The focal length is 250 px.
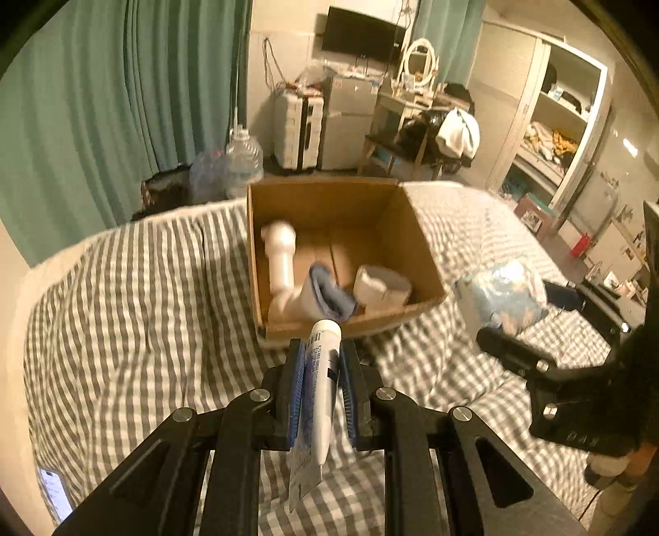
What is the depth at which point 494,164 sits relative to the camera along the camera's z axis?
6.440 feet

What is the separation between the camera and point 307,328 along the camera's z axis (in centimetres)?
23.2

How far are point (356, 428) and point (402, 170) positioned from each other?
7.789ft

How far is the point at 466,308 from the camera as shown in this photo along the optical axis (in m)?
0.143

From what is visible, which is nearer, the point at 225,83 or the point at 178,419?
the point at 178,419

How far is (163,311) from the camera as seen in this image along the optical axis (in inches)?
11.12

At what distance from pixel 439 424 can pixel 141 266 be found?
0.382 meters

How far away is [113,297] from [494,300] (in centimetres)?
40.6

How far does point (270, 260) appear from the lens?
13.29 inches

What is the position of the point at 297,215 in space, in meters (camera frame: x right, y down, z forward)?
(-0.033, -0.098, 0.365)

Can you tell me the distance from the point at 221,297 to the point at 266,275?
71 millimetres

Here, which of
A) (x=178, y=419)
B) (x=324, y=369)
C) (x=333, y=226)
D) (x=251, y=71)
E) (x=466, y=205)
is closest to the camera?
(x=178, y=419)

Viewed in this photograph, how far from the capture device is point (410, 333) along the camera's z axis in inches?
13.72

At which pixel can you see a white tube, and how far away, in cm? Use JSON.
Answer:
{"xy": [323, 384], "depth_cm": 9.7}

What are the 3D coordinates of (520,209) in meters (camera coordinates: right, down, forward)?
(1.629, -0.592, 1.516)

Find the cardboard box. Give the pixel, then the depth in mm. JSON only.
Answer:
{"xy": [416, 256], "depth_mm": 325}

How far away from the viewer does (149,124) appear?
1352 mm

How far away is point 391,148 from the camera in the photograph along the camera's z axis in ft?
4.724

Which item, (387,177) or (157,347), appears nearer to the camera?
(157,347)
